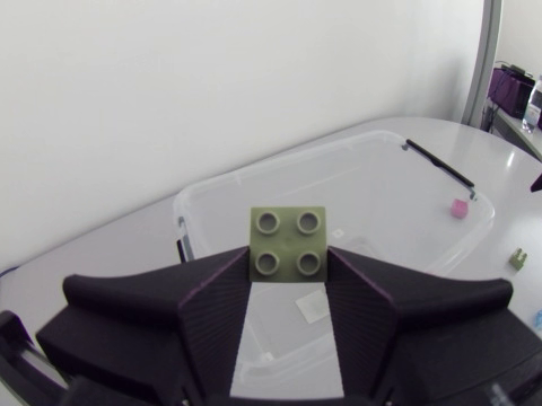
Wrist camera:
The lime brick @ [288, 241] — depth, in m?
=> 0.099 m
The container @ [209, 196] — depth, in m?
=> 0.250 m
The point at [107, 245] — depth, in m?
=> 0.418 m
The point at [101, 224] — depth, in m?
=> 0.463 m
The point at [407, 241] — depth, in m?
=> 0.326 m
